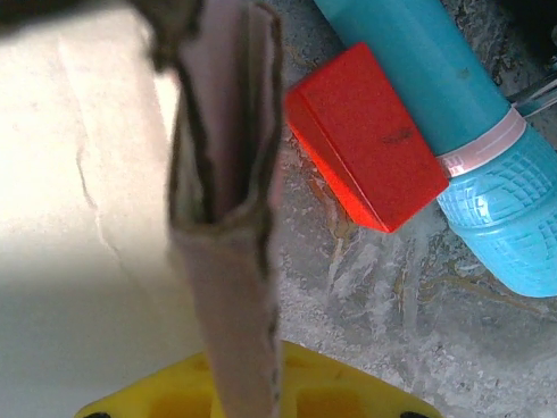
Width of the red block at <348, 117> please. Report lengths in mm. 37
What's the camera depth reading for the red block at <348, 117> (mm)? 146
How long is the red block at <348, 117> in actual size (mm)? 60
